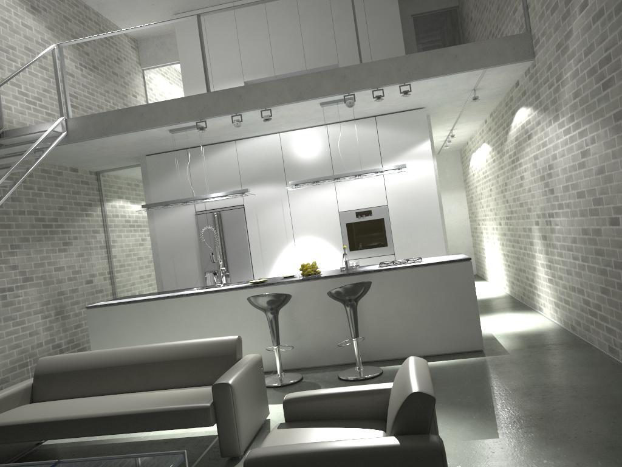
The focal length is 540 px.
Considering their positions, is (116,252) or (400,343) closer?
(400,343)

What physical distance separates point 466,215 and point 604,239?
8.46 m

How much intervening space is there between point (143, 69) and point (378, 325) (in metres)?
8.28

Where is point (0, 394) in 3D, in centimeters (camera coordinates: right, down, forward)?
(-241, 125, 419)

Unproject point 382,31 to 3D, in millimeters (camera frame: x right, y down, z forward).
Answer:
(1292, -3615, 9672)

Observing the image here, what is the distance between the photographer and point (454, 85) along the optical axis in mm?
6526

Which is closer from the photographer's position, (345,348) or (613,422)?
(613,422)

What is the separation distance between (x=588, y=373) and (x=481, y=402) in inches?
41.4

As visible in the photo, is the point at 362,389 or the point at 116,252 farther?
the point at 116,252

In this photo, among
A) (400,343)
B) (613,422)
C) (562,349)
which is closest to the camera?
(613,422)

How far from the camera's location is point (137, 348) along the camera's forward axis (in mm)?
4457

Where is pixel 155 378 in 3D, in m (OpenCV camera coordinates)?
(-1.25, 1.16, 4.31)

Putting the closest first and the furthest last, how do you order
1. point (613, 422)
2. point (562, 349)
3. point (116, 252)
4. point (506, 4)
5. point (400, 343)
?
point (613, 422) → point (562, 349) → point (400, 343) → point (506, 4) → point (116, 252)

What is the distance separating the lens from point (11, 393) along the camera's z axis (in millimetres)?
4271

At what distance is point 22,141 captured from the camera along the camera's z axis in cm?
678

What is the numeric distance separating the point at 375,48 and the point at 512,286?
4799mm

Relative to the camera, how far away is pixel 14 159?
618 centimetres

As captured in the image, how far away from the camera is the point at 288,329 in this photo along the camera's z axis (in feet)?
19.4

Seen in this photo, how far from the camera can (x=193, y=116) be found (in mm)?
6467

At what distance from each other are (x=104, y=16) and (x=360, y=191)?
241 inches

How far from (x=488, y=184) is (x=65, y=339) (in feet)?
24.2

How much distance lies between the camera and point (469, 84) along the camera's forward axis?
21.5ft

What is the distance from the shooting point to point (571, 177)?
5.18 meters
